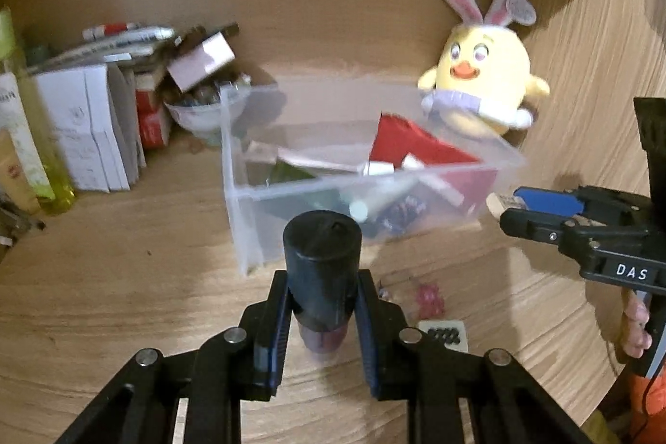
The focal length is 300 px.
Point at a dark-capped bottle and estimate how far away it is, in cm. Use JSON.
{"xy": [323, 264], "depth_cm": 8.6}
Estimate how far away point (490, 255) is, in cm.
24.1
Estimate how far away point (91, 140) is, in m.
0.210
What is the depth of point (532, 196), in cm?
19.1
